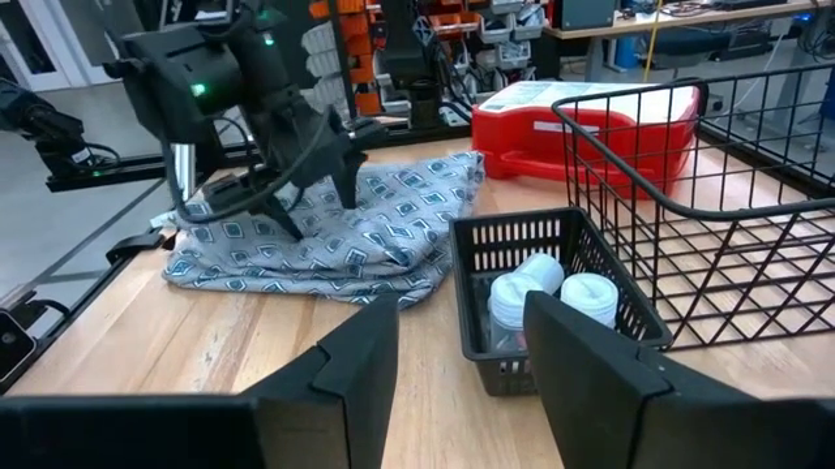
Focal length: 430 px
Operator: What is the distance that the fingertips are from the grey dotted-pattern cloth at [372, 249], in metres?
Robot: Around 0.267 metres
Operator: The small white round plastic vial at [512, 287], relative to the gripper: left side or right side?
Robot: Right
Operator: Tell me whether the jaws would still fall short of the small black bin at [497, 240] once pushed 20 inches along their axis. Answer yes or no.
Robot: No
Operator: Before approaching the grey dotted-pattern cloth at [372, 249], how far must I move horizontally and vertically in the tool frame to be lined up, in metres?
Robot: Left by 0.052 metres; down by 0.083 metres
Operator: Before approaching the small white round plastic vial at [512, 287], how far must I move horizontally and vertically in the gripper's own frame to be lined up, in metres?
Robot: Right by 0.047 metres; down by 0.067 metres
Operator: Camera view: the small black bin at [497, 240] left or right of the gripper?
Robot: Right
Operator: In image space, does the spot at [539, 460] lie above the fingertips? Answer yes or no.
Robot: No
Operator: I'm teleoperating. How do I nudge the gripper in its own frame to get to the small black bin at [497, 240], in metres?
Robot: Right by 0.057 metres; down by 0.075 metres; forward by 0.250 metres
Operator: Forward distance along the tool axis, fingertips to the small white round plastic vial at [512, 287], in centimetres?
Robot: Around 14.6 centimetres
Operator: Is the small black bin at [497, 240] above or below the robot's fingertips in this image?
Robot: Above
